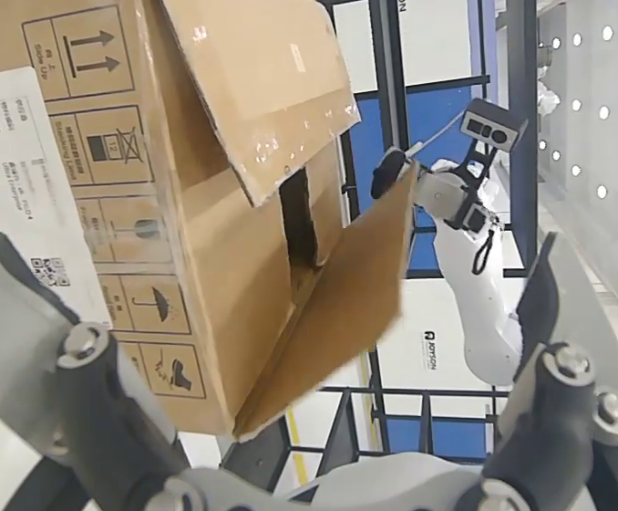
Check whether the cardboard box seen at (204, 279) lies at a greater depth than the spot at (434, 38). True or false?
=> False
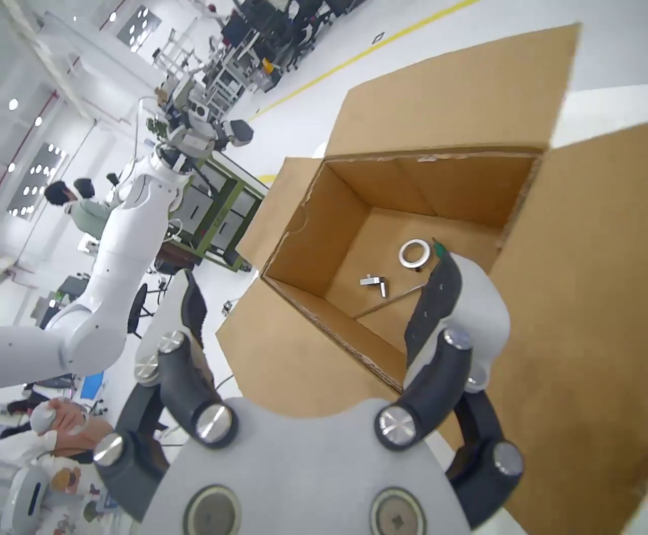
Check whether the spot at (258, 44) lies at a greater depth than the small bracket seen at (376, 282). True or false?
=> True
